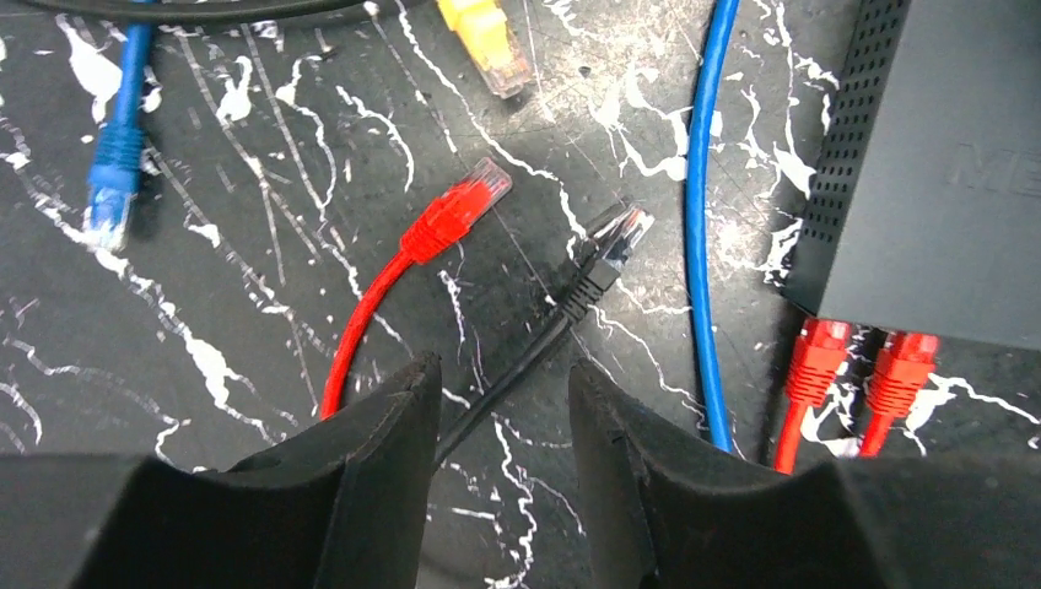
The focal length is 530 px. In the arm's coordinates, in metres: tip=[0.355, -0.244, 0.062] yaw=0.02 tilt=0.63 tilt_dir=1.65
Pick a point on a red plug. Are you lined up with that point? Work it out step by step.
Red plug: at (905, 365)
Going straight down, the gripper lands at: (509, 319)
Error right in the picture ≈ 0.131 m
Error up in the picture ≈ -0.009 m
Picture right, in the arm's axes = (cos(yaw), sin(yaw)) = (cos(0.02), sin(0.02)) = (1.000, 0.020)
Picture up, in the arm's axes = (-sin(yaw), cos(yaw)) = (-0.020, 1.000)
Move = error right * picture right + error up * picture up = 0.131 * (1.000, 0.020) + (-0.009) * (-0.020, 1.000) = (0.131, -0.006) m
New position = tip + move = (0.355, -0.244) + (0.131, -0.006) = (0.486, -0.250) m
Length of the move = sqrt(0.131^2 + (-0.006)^2) = 0.131 m
Lined up (within 0.02 m)? 0.131 >= 0.02, so no
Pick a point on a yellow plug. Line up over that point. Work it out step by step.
Yellow plug: at (500, 66)
Going straight down, the gripper lands at: (509, 319)
Error right in the picture ≈ 0.000 m
Error up in the picture ≈ 0.079 m
Picture right, in the arm's axes = (cos(yaw), sin(yaw)) = (cos(0.02), sin(0.02)) = (1.000, 0.020)
Picture up, in the arm's axes = (-sin(yaw), cos(yaw)) = (-0.020, 1.000)
Move = error right * picture right + error up * picture up = 0.000 * (1.000, 0.020) + 0.079 * (-0.020, 1.000) = (-0.002, 0.079) m
New position = tip + move = (0.355, -0.244) + (-0.002, 0.079) = (0.353, -0.165) m
Length of the move = sqrt((-0.002)^2 + 0.079^2) = 0.079 m
Lined up before the move (within 0.02 m)? 0.079 >= 0.02, so no
